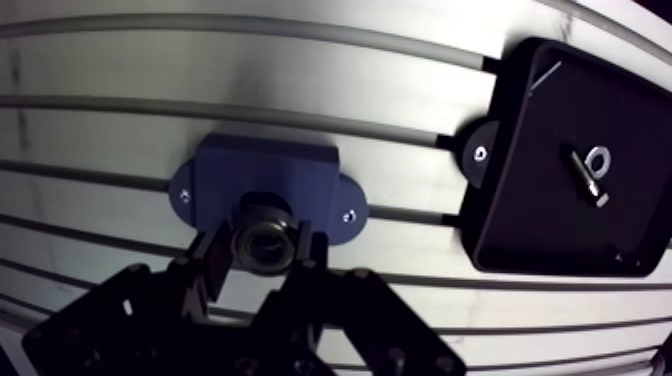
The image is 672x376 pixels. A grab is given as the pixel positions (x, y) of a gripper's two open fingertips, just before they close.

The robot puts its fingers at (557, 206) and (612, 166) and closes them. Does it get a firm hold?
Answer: Yes

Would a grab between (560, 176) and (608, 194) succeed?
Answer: No

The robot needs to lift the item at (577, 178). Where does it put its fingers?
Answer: [[560, 187], [596, 155]]

